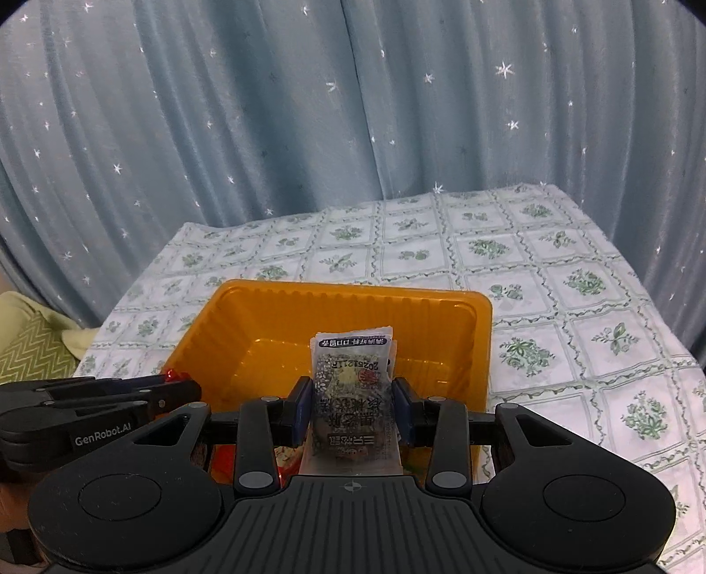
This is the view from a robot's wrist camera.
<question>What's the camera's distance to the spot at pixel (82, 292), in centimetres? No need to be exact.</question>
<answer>approx. 88 centimetres</answer>
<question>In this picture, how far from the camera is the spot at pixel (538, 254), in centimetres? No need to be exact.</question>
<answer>approx. 37 centimetres</answer>
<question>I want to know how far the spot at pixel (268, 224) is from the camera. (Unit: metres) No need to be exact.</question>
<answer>approx. 0.61 metres</answer>
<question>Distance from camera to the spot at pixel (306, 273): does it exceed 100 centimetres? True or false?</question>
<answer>false</answer>
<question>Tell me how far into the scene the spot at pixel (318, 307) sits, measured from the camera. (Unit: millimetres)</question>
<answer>approx. 306 millimetres</answer>
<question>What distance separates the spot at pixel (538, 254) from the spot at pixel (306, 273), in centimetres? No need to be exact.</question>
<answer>approx. 31 centimetres</answer>
